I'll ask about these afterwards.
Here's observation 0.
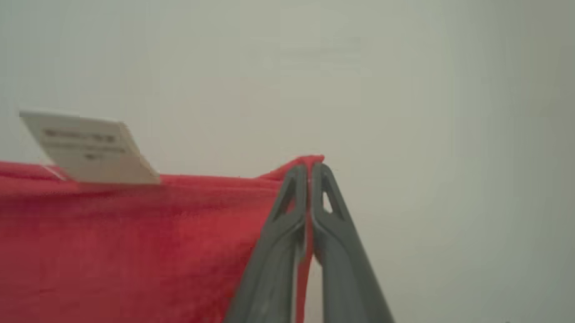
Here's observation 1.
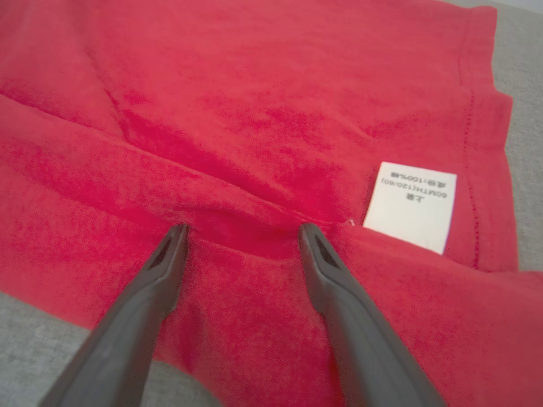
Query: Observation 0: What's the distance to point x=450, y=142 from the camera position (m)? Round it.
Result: 0.31 m.
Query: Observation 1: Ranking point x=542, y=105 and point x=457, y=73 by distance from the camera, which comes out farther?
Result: Point x=457, y=73.
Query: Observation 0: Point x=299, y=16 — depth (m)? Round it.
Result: 0.33 m.
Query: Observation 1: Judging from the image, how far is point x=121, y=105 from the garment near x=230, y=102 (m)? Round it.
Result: 0.06 m.
